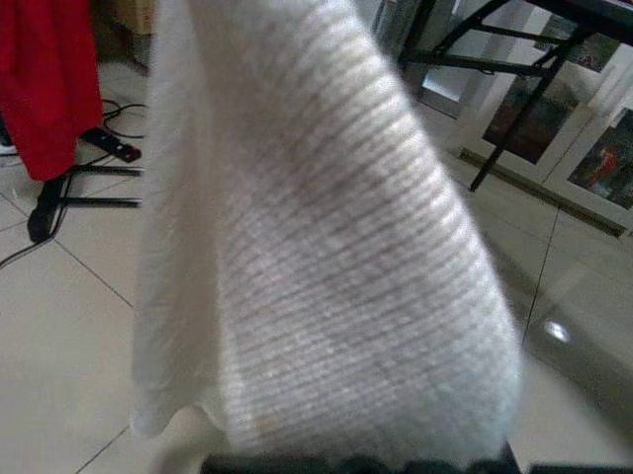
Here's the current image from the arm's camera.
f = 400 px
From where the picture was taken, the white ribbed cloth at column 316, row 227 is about 0.07 m away.
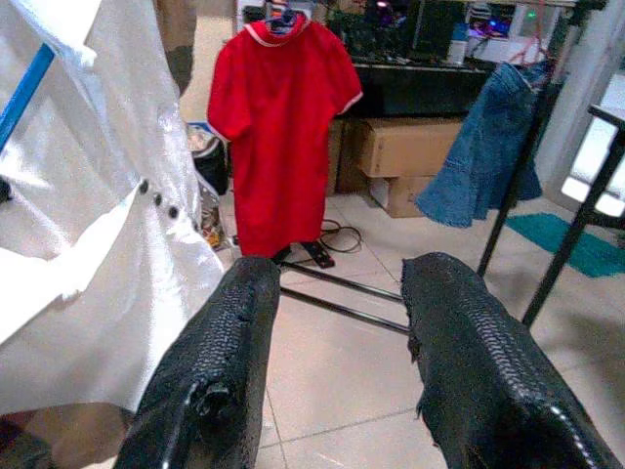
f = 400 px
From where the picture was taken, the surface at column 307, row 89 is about 1.06 m away.
